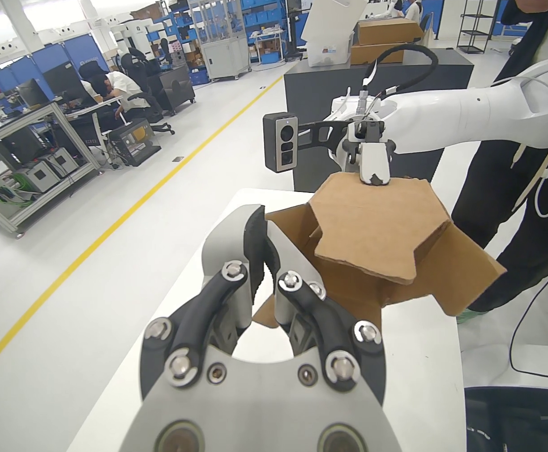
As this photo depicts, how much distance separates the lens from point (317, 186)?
4.376 feet

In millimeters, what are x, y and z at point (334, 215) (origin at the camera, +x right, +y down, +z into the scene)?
(38, -7, 139)

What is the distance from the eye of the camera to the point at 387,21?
84.7 centimetres

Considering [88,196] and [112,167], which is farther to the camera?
[112,167]

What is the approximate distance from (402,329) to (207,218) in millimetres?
1516

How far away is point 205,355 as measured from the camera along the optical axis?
0.061 meters

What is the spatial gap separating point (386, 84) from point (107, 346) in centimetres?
187.0

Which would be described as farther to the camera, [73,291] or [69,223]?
[69,223]

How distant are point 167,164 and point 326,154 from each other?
2.037 m

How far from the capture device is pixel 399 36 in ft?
2.590

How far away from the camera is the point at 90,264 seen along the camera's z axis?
149.7 centimetres

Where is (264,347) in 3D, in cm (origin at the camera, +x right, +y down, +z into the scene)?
(-1.8, 23.0, 40.2)

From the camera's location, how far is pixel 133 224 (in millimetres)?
1747

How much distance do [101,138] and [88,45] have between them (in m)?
4.118

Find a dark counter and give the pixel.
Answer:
(376, 89)

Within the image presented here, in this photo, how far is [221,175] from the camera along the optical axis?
2091 mm

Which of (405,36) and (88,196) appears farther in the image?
(88,196)

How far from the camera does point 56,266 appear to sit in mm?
1539
